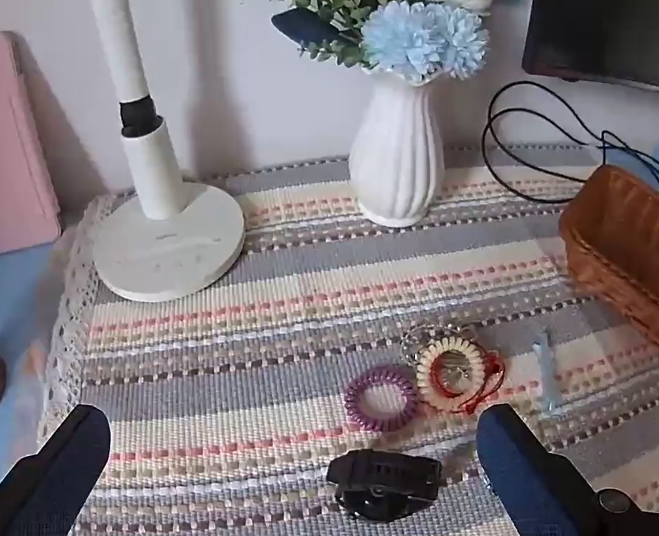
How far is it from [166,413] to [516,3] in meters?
0.56

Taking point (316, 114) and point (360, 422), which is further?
point (316, 114)

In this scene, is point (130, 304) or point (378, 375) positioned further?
point (130, 304)

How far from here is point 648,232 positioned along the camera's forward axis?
17.06 inches

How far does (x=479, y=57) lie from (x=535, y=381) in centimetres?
26.9

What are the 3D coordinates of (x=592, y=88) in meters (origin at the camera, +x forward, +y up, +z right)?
(0.525, 0.262, 0.388)

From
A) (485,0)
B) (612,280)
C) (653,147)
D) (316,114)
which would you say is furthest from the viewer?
(653,147)

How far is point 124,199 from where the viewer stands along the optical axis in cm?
48.1

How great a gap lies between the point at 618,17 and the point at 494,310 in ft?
1.14

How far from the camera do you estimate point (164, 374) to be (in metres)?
0.34

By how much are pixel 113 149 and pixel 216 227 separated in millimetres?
172

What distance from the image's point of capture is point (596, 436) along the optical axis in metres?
0.30

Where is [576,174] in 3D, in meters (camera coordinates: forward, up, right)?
(0.534, 0.129, 0.342)

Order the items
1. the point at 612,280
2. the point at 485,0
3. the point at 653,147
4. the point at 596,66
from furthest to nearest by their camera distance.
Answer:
the point at 653,147, the point at 596,66, the point at 612,280, the point at 485,0

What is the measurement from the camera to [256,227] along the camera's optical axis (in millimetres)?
456

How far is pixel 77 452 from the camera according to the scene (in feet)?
0.26

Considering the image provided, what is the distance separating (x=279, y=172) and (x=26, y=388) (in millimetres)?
365

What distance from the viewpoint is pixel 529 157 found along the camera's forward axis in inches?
21.65

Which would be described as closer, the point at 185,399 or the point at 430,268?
the point at 185,399

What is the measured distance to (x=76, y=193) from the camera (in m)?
0.49

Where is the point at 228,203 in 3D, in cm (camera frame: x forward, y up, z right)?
(45.6, 6.8, -10.6)

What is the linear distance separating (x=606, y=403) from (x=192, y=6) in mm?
537

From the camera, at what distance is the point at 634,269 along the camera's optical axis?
0.41m
